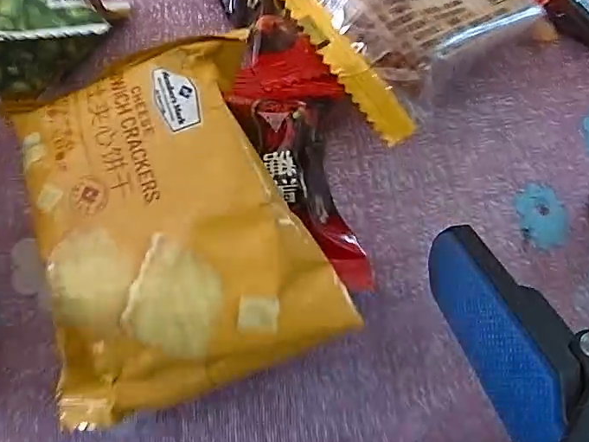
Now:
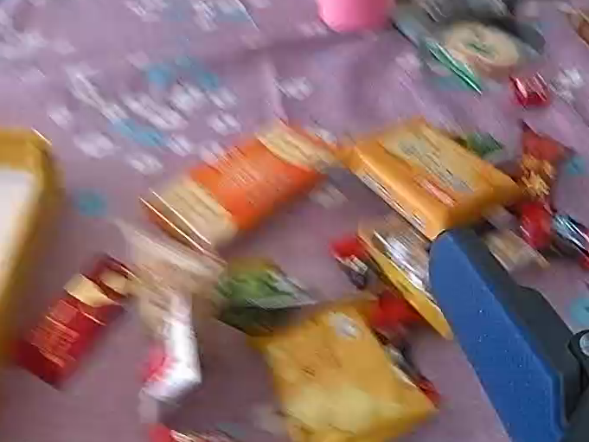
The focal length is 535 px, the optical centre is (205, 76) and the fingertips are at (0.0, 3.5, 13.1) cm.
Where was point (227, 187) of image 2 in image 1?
out of view
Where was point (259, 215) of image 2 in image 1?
out of view
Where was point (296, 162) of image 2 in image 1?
out of view
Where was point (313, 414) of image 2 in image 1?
[92, 300]
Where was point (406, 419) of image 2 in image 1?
[294, 337]
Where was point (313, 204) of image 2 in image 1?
out of view
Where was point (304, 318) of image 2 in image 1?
[98, 70]
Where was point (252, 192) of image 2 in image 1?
out of view
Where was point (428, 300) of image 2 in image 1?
[365, 65]
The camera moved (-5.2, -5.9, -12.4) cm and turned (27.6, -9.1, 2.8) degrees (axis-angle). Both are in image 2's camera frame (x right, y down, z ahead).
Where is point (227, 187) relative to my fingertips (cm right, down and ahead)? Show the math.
In image 1: out of view, so can't triangulate
Depth ≈ 33.2 cm
Right of the camera = (x - centre x) × depth / focal length = (227 - 205) × 33.2 / 535 = 1.4 cm
Down from the camera = (y - centre y) × depth / focal length = (187 - 76) × 33.2 / 535 = 6.9 cm
From the fingertips = (right, down, depth) - fingertips = (1.4, 6.9, 33.2) - (0.0, 3.5, 13.1) = (1.4, 3.4, 20.1) cm
Between the fingers? no
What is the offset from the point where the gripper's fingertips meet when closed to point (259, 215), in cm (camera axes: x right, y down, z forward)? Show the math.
In image 1: out of view, so can't triangulate
Depth ≈ 31.4 cm
Right of the camera ≈ 3.3 cm
Down from the camera ≈ 8.4 cm
From the fingertips = (right, down, depth) - fingertips = (3.3, 8.4, 31.4) - (0.0, 3.5, 13.1) = (3.3, 4.9, 18.3) cm
Between the fingers? no
